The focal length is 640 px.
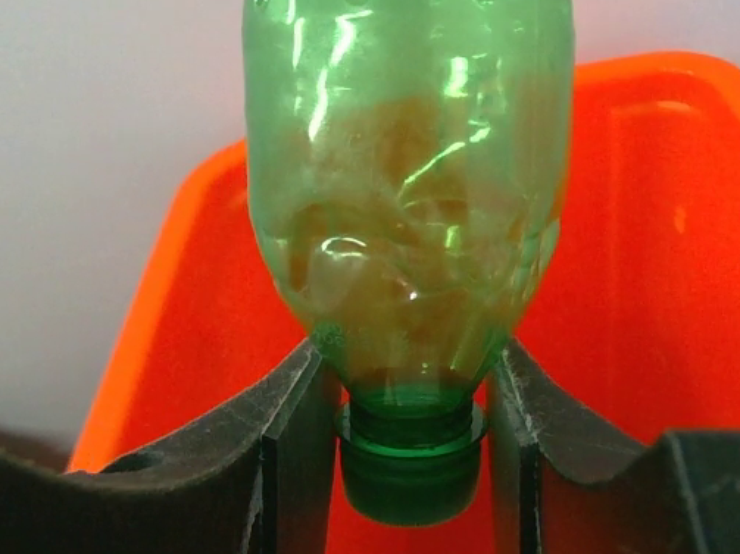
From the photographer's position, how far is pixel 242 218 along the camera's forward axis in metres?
0.370

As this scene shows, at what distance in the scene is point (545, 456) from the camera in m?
0.072

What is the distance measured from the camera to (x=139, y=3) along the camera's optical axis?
0.342m

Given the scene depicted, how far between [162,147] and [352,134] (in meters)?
0.330

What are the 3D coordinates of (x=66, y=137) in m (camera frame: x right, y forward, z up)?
(-0.178, 0.397, 0.083)

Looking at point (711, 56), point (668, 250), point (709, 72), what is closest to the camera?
point (709, 72)

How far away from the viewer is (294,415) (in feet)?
0.312

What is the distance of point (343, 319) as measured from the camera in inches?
4.33

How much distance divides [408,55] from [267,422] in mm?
57

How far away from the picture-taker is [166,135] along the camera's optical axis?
0.394m

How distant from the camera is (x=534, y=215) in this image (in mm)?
107

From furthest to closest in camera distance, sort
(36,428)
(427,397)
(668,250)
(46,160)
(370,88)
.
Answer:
(36,428)
(46,160)
(668,250)
(427,397)
(370,88)

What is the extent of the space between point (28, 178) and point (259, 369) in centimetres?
19.6

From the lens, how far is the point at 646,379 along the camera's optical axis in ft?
1.435

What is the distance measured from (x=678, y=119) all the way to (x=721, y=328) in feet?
0.377

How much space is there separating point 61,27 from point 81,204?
11.8 cm

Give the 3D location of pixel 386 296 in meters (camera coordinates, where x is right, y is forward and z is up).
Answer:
(0.003, 0.106, -0.003)

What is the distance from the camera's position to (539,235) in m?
0.111

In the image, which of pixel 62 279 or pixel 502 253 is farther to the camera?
pixel 62 279

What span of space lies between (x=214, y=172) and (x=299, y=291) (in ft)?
0.870

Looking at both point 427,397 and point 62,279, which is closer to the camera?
point 427,397

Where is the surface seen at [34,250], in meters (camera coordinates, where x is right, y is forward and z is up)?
(-0.225, 0.457, 0.018)

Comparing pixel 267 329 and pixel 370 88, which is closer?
pixel 370 88
